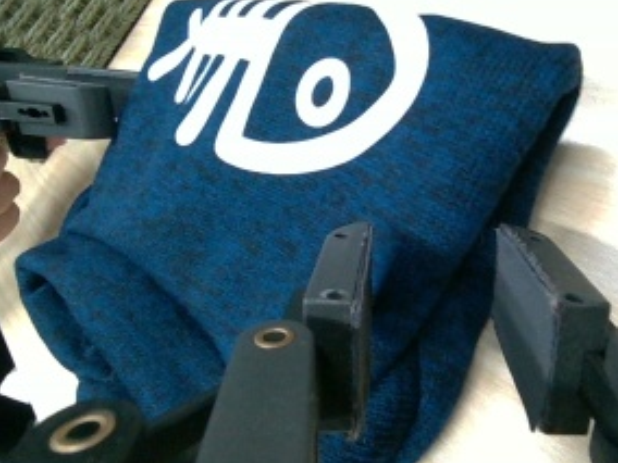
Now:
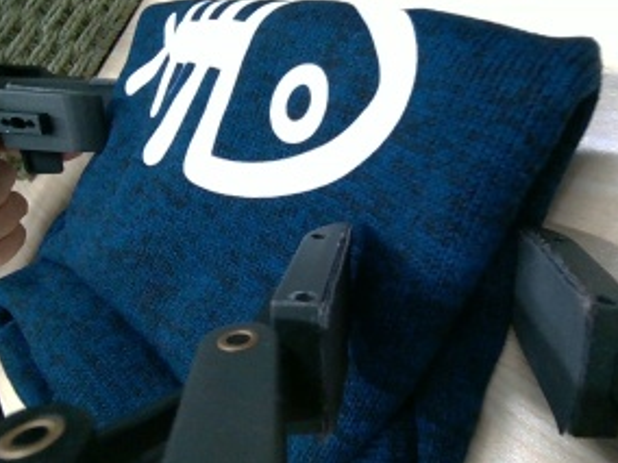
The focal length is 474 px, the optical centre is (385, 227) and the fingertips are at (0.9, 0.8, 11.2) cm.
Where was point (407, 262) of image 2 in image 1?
[414, 224]
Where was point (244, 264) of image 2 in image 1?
[268, 232]
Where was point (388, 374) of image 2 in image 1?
[397, 321]
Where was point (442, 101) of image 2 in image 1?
[449, 90]
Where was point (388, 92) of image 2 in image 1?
[402, 83]
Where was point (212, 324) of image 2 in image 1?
[239, 285]
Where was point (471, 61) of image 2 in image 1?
[474, 59]
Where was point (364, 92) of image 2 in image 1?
[381, 83]
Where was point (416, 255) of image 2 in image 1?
[422, 218]
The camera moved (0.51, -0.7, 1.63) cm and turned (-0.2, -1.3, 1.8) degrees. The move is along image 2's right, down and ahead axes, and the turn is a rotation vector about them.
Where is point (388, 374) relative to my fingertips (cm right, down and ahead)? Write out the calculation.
In image 1: (397, 321)
Lens distortion: small
Corrected for the turn = (397, 321) rotated by (0.2, 1.3, -1.8) degrees = (411, 319)
Disparity in y = 319 − 374 = -55 px
Pixels from centre = 319 − 227 = 92 px
Depth = (focal length × move down − pixels from centre × move ahead) / disparity = (474 × (-0.7) − 92 × 1.63) / (-55) = (-331.8 − 149.96) / (-55) = -481.76 / (-55) = 8.8 cm
Right of the camera = (x − centre x) × depth / focal length = (388 − 385) × 8.8 / 474 = 0.1 cm
Down from the camera = (y − centre y) × depth / focal length = (374 − 227) × 8.8 / 474 = 2.7 cm
Offset = (right, down, depth) − fingertips = (0.1, 2.7, 8.8) − (0.9, 0.8, 11.2) = (-0.8, 1.9, -2.4) cm
Between the fingers? maybe
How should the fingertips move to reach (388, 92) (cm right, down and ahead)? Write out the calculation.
In image 1: (402, 83)
Lens distortion: small
Corrected for the turn = (402, 83) rotated by (0.2, 1.3, -1.8) degrees = (408, 80)
Disparity in x = 408 − 388 = 20 px
Pixels from centre = 408 − 385 = 23 px
Depth = (focal length × move right − pixels from centre × move ahead) / disparity = (474 × 0.51 − 23 × 1.63) / 20 = (241.74 − 37.49) / 20 = 204.25 / 20 = 10.2 cm
Right of the camera = (x − centre x) × depth / focal length = (388 − 385) × 10.2 / 474 = 0.1 cm
Down from the camera = (y − centre y) × depth / focal length = (92 − 227) × 10.2 / 474 = -2.9 cm
Offset = (right, down, depth) − fingertips = (0.1, -2.9, 10.2) − (0.9, 0.8, 11.2) = (-0.8, -3.7, -1.0) cm
Between the fingers? no
